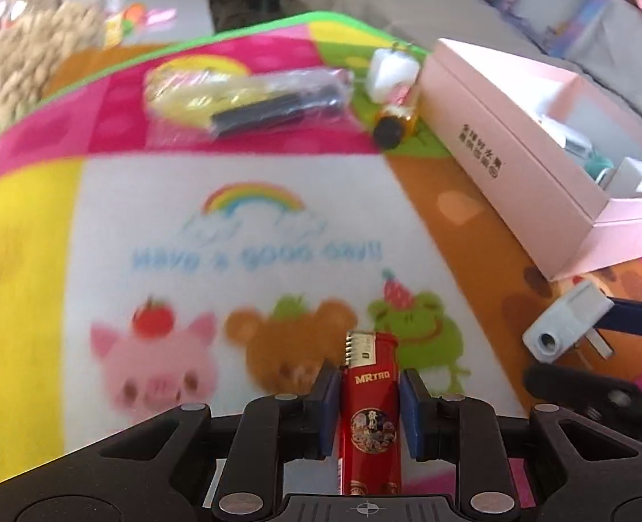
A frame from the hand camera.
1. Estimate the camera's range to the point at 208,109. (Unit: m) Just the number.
0.255
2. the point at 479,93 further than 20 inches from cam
No
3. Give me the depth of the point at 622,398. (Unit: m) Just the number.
0.124
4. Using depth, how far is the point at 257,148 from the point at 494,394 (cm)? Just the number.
19.7
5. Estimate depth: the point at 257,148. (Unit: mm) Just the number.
261
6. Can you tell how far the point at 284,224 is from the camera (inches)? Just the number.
8.7
